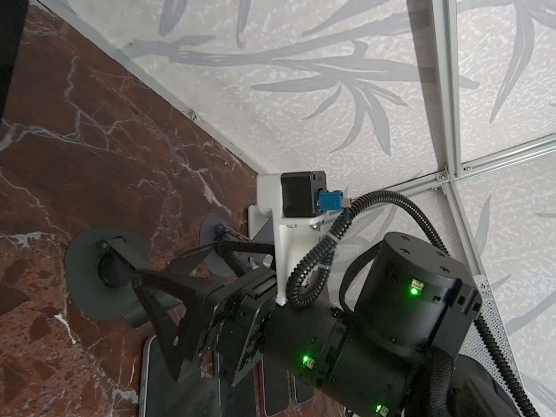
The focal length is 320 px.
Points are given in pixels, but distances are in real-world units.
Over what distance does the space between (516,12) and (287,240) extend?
1.581 feet

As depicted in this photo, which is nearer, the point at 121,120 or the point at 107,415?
the point at 107,415

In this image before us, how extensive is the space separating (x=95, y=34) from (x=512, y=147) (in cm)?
84.2

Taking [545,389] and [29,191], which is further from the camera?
[545,389]

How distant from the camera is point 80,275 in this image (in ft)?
1.05

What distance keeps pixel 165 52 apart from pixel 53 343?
347mm

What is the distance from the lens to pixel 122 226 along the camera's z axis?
369 millimetres

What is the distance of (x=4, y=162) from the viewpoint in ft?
0.98

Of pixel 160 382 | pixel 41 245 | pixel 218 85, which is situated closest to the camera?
pixel 41 245

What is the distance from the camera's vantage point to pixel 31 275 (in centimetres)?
29.0

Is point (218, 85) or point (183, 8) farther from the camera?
point (218, 85)

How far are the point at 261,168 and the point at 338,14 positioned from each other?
350 mm

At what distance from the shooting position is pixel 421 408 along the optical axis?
19.2 centimetres

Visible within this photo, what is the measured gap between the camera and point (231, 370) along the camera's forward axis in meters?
0.23

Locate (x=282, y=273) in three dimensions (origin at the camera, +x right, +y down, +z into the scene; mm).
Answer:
(5, 44, 237)

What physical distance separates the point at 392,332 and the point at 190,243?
12.33 inches

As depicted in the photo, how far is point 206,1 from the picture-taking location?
412 mm

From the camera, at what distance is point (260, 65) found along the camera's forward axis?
1.621 ft

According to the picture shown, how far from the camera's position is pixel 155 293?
0.26 meters

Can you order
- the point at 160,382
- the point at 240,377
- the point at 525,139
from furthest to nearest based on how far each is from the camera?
the point at 525,139 → the point at 160,382 → the point at 240,377

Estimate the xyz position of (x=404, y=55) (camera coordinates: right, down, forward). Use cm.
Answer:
(20.2, -22.6, 48.1)

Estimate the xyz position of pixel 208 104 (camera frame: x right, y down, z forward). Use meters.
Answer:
(-0.105, -0.158, 0.555)

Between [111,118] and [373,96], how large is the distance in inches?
15.64
